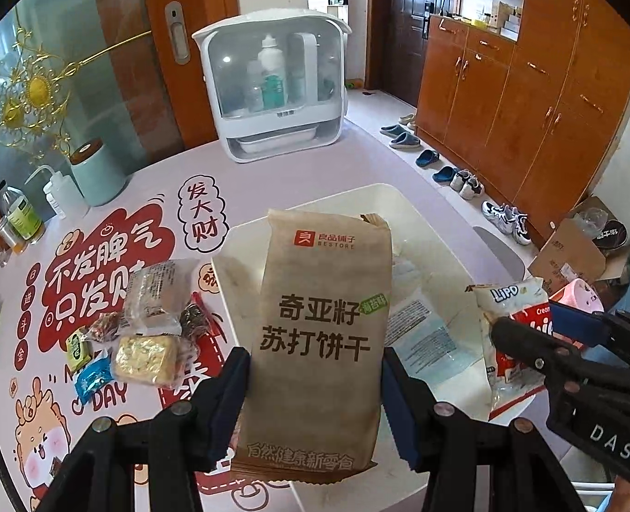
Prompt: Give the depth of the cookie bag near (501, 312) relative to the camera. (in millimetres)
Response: 123 millimetres or so.

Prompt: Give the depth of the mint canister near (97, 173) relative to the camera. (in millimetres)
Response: 448 millimetres or so.

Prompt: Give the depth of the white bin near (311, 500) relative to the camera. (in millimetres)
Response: 161 millimetres or so.

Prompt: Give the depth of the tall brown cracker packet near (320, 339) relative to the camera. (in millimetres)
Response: 107 millimetres or so.

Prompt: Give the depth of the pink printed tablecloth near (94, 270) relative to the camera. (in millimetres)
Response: 388 millimetres or so.

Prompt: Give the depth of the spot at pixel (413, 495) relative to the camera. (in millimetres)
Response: 201 millimetres or so.

